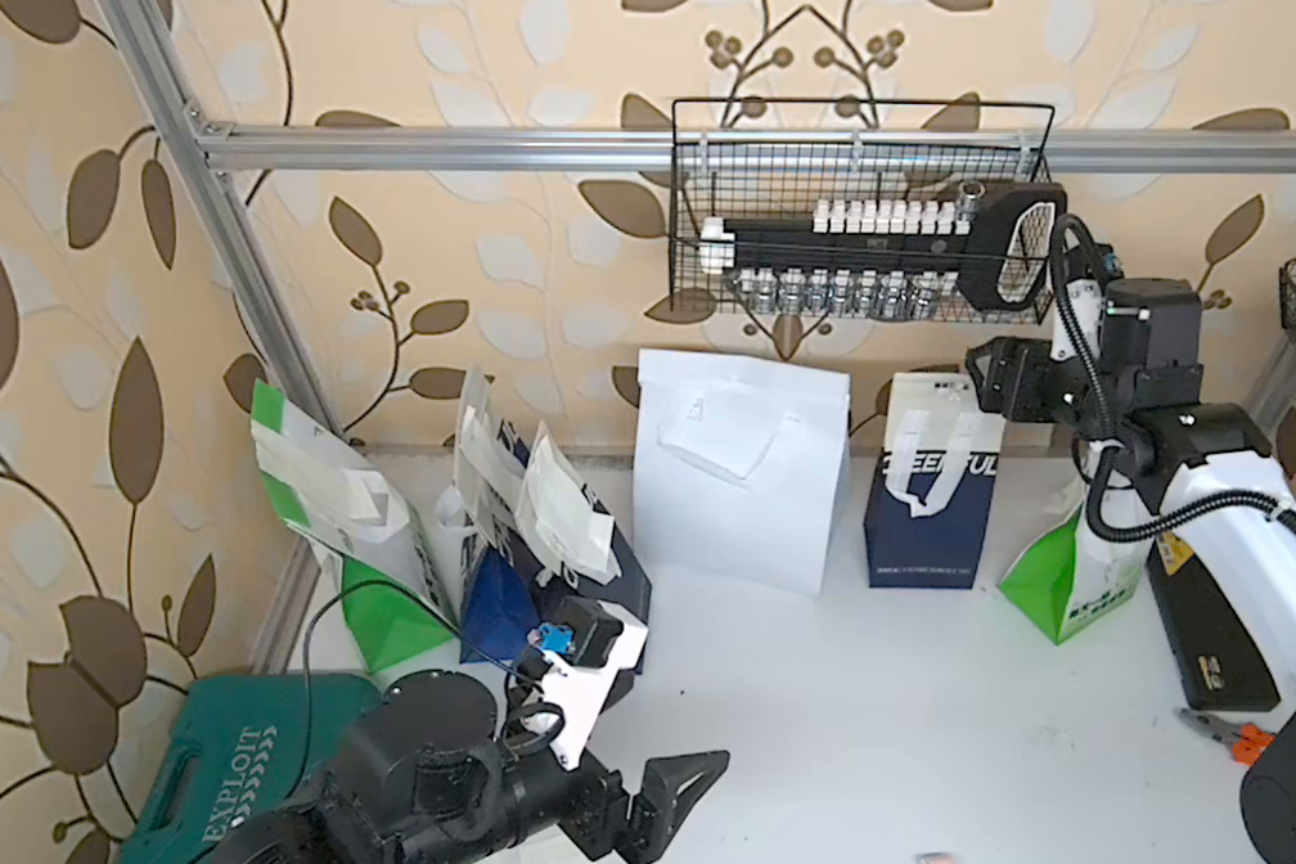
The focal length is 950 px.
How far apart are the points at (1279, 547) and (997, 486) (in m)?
0.438
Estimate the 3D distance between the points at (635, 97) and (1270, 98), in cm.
61.4
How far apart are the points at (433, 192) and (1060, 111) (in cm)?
63.1
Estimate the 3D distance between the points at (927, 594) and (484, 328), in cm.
61.0
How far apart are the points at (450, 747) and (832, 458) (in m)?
0.639
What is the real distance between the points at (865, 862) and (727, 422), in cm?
46.5
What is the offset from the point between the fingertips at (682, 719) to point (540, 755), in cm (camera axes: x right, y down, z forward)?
-7.6, 0.4, -9.1
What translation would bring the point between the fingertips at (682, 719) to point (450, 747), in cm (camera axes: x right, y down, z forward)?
-9.9, -2.1, -18.9
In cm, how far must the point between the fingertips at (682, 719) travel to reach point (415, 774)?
21.9
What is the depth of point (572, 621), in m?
0.520
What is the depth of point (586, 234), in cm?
102.4
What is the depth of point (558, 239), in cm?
102.7
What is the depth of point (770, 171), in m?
0.937
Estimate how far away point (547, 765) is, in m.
0.538
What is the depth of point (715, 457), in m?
1.032
